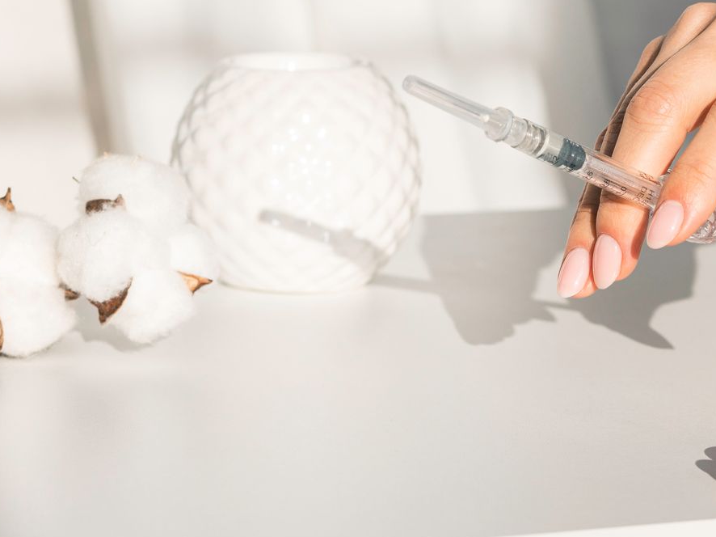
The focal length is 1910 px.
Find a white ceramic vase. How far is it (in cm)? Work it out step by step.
Position in the image: (297, 169)
Endpoints: (229, 57), (369, 277)
Size in pixels = sqrt((369 - 229)^2 + (277 - 57)^2) = 261 px
Physical size ≈ 11.0 cm
Distance from the camera = focal length * physical size / size in pixels = 1910 * 11.0 / 261 = 80.5 cm
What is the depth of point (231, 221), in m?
0.81
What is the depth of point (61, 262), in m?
0.71
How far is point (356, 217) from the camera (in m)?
0.82
